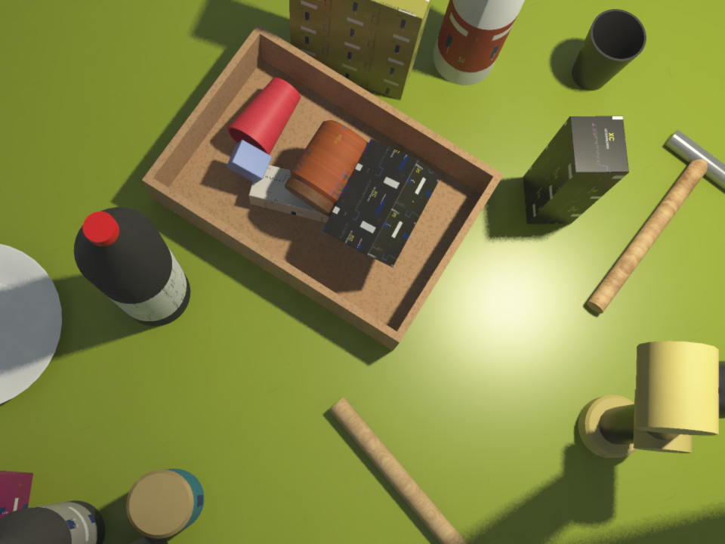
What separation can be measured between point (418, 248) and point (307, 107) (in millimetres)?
250

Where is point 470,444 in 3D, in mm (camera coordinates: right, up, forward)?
(139, -222, 1057)

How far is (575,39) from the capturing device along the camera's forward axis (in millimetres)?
1199

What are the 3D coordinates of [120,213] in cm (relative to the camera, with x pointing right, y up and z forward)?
(-24.4, 5.9, 82.7)

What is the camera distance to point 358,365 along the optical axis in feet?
3.509

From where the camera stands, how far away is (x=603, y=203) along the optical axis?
1.145 metres

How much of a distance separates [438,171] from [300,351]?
0.312 m

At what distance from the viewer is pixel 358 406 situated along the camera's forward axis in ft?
3.469

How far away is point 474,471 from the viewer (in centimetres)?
104.9

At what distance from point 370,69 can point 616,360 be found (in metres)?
0.510

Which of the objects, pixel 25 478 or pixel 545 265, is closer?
pixel 25 478

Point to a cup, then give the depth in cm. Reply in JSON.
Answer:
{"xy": [266, 115], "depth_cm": 107.0}

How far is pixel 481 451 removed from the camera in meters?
1.056

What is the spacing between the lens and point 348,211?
3.261ft

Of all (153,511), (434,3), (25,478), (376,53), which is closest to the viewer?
(153,511)

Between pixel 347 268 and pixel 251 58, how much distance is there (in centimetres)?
31.2

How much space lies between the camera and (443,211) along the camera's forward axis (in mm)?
1122

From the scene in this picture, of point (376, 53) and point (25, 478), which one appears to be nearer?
point (25, 478)
